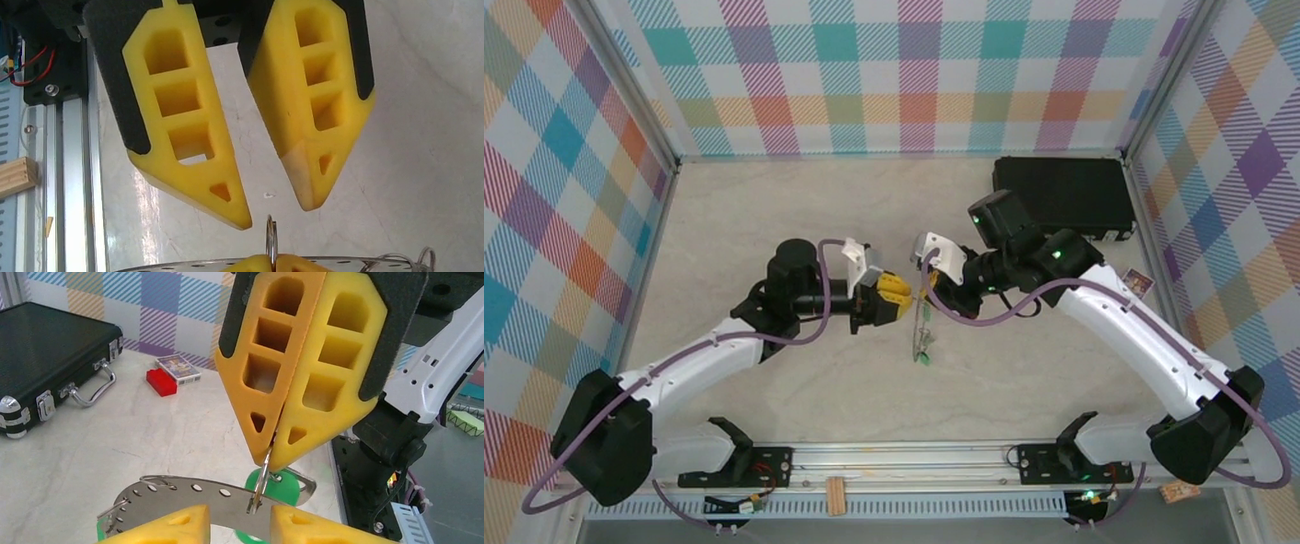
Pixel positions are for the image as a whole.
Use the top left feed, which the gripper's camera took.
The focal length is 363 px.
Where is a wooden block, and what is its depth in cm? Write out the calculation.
Location: (5, 179)
Edges: (1, 165), (12, 195)
Apparent span = sqrt((12 - 1)^2 + (195 - 165)^2) = 32 px
True span: about 3.2 cm
Distance from the camera = focal length * true span / apparent span = 363 * 3.2 / 32 = 36.3 cm
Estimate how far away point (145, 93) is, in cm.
8.9
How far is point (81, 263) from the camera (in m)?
0.342
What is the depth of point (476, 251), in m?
0.324
